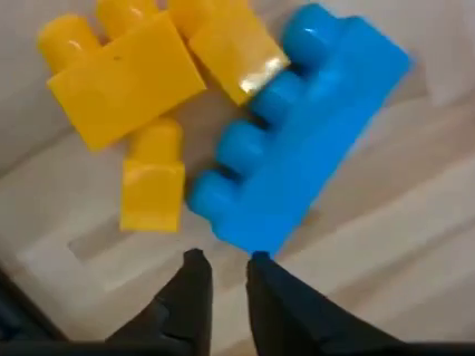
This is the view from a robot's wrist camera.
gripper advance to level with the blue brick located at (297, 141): 0.09 m
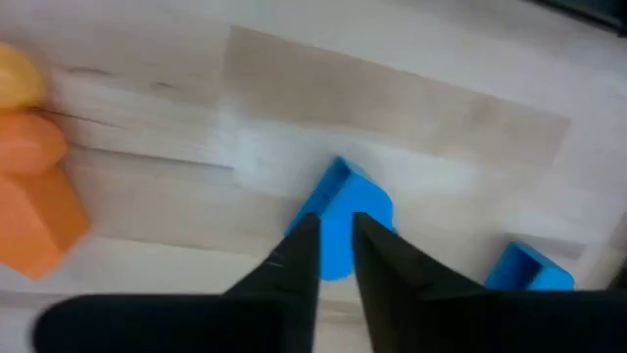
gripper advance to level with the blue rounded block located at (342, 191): 0.06 m
